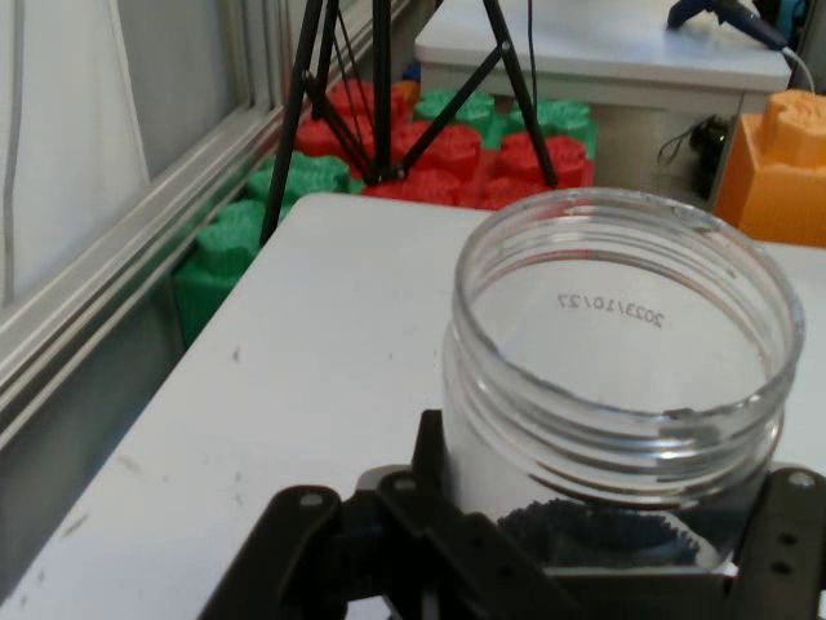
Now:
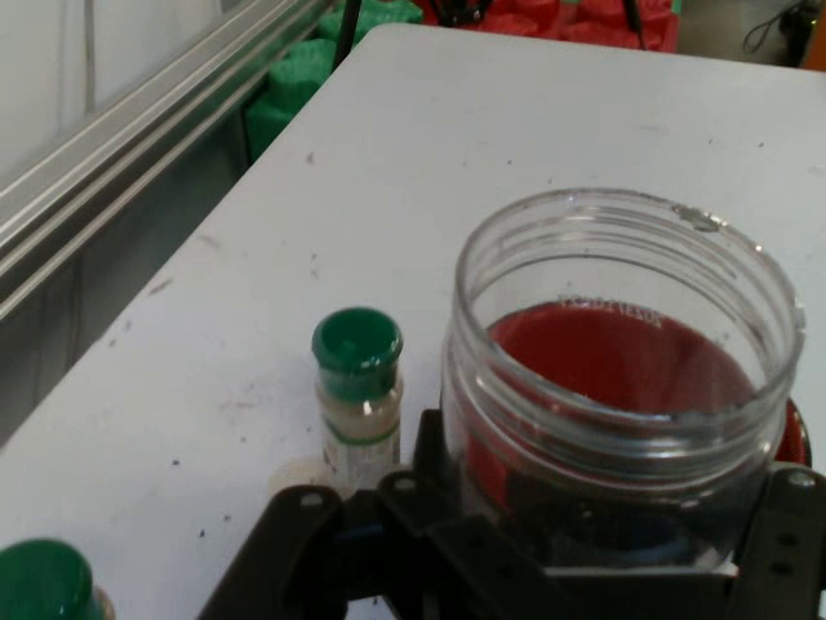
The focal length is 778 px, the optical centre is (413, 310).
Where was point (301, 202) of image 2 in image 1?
[226, 409]
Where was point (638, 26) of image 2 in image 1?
[553, 181]
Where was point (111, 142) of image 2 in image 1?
[30, 339]
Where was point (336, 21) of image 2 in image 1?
[264, 180]
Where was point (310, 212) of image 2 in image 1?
[235, 421]
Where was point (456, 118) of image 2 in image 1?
[382, 301]
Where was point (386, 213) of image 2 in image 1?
[313, 419]
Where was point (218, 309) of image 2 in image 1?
[136, 550]
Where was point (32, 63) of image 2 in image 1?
out of view
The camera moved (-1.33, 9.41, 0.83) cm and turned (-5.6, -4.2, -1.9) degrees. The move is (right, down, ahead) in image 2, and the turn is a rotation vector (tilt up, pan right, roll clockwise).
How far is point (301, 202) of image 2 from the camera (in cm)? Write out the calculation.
Same point in image 1: (226, 409)
Lens distortion: small
With the camera's turn undone = (226, 409) rotated by (5.6, 4.2, 1.9) degrees = (285, 326)
Shift in y = 326 − 202 = 124 px
Pixels from centre = 326 − 310 = 16 px
Depth = (focal length × move down − pixels from centre × move ahead) / shift = (778 × 9.41 − 16 × 0.83) / 124 = (7320.98 − 13.28) / 124 = 7307.7 / 124 = 58.9 cm
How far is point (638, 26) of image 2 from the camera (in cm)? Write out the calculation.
Same point in image 1: (553, 181)
Lens distortion: small
With the camera's turn undone = (553, 181) rotated by (5.6, 4.2, 1.9) degrees = (622, 104)
Shift in y = 104 − 26 = 78 px
Pixels from centre = 104 − 310 = -206 px
Depth = (focal length × move down − pixels from centre × move ahead) / shift = (778 × 9.41 − (-206) × 0.83) / 78 = (7320.98 − (-170.98)) / 78 = 7491.96 / 78 = 96.1 cm
